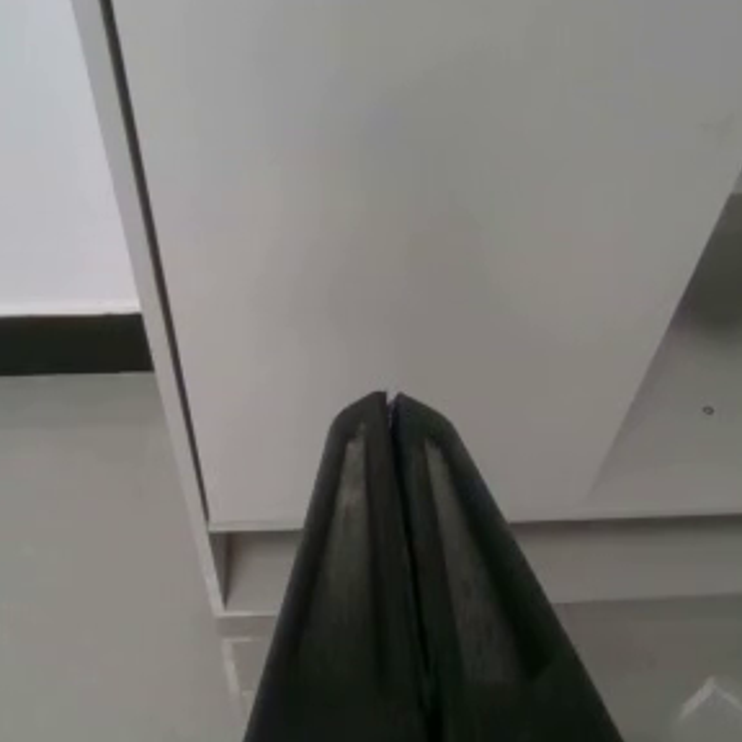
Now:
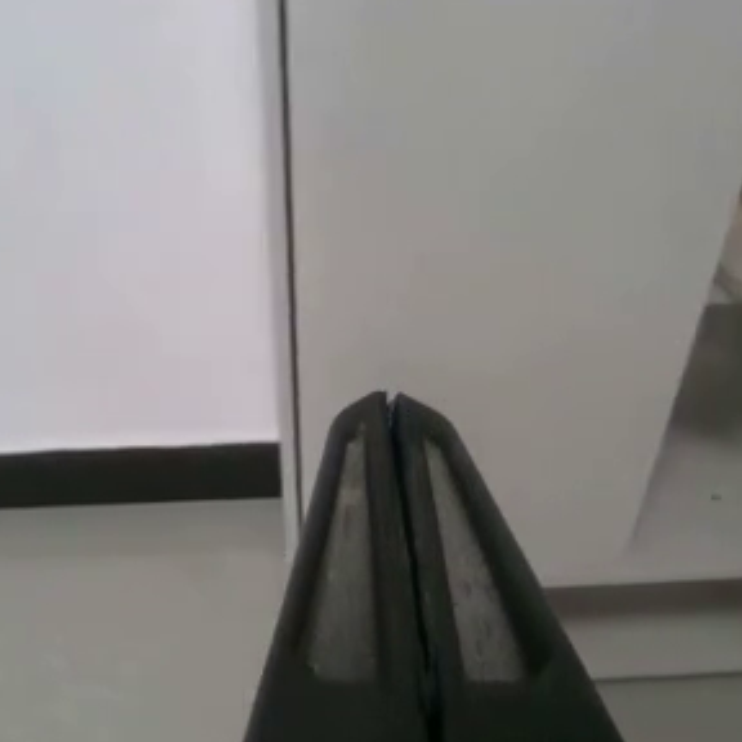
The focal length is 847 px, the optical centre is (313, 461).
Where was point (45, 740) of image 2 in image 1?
out of view
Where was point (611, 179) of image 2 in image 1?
[596, 36]
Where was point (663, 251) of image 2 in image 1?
[664, 142]
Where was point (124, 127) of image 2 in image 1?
out of view
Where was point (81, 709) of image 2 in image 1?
out of view
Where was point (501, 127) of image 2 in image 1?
out of view
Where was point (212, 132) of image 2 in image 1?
out of view
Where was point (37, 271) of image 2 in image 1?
out of view
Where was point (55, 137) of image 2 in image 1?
out of view
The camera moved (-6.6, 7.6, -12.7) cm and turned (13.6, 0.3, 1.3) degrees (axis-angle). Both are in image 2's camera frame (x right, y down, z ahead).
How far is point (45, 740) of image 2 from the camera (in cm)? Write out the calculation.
Same point in image 1: out of view, so can't triangulate
Depth ≈ 75.7 cm
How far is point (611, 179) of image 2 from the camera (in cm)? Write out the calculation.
Same point in image 1: (596, 36)
Lens distortion: small
Without the rotation = (596, 36) rotated by (-13.6, -0.3, -1.3) degrees = (561, 260)
Disparity in y = 260 − 179 = 81 px
Pixels from centre = 260 − 461 = -201 px
Depth = (focal length × move down − pixels from centre × move ahead) / disparity = (847 × 7.6 − (-201) × (-12.7)) / 81 = (6437.2 − 2552.7) / 81 = 3884.5 / 81 = 48.0 cm
